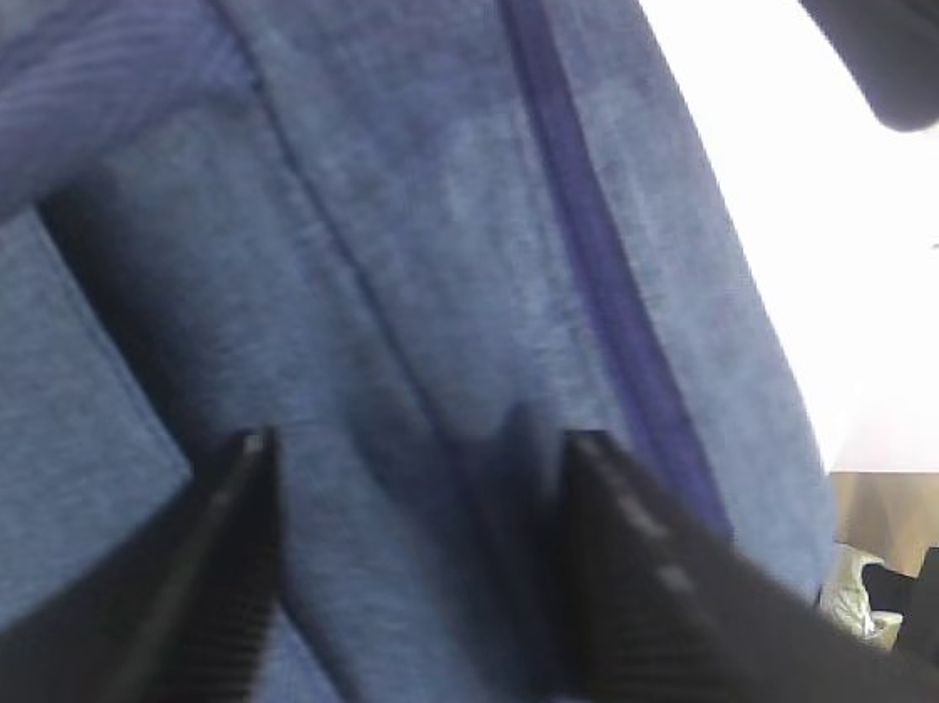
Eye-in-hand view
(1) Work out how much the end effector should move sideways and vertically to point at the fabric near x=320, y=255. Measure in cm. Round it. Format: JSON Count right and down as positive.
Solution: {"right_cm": -1, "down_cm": -4}
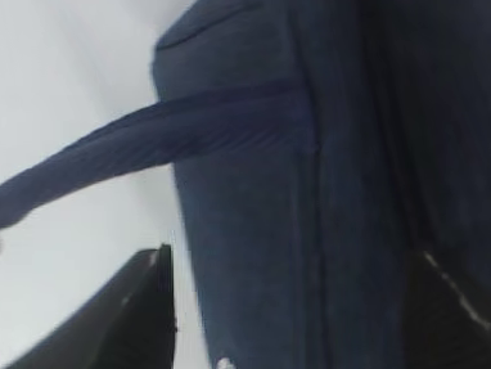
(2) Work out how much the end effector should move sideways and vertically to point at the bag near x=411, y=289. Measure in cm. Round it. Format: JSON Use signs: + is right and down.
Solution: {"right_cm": 2, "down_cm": -1}
